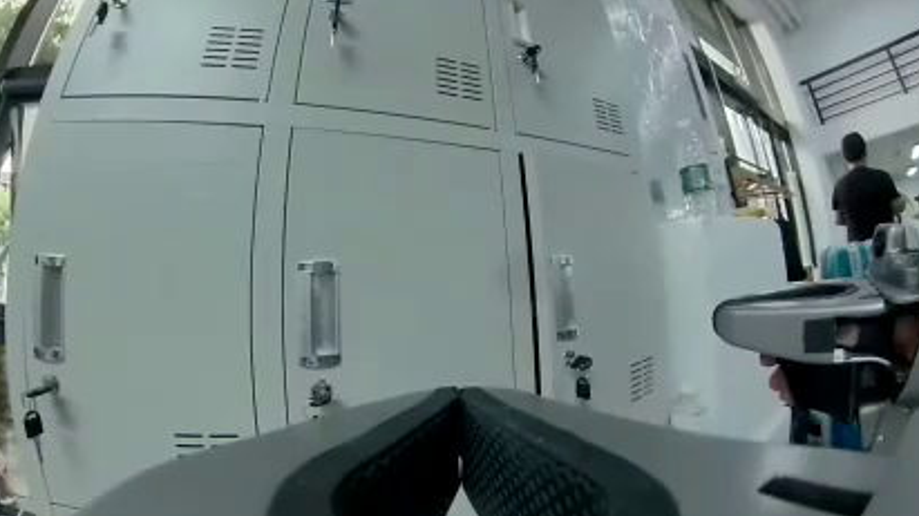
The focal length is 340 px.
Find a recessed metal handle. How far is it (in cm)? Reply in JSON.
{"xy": [318, 273], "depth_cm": 32.5}
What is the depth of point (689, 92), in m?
0.814
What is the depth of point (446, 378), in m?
0.355
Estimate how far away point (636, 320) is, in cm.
48.3
